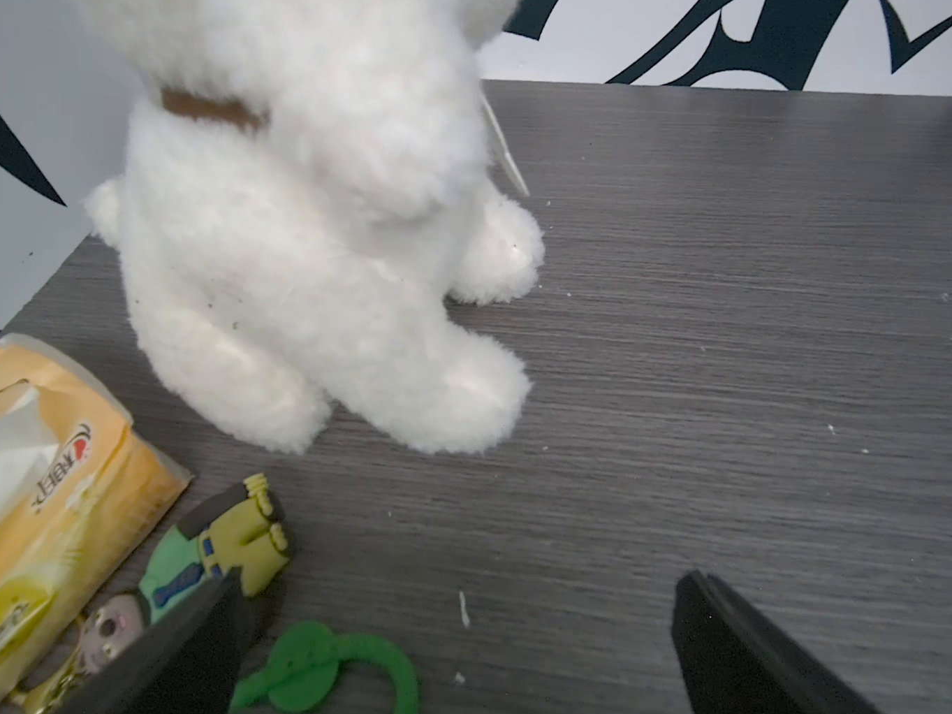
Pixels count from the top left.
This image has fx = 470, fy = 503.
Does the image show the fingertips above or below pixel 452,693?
In the image, the fingertips are above pixel 452,693.
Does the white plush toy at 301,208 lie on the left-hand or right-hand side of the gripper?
It's left for the white plush toy at 301,208.
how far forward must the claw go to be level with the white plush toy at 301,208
Approximately 6.3 centimetres.
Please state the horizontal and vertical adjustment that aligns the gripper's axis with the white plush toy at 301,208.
You'd move 3.9 centimetres to the left and 6.2 centimetres up.
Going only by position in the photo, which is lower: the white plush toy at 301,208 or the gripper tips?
In the photo, the gripper tips appear lower than the white plush toy at 301,208.
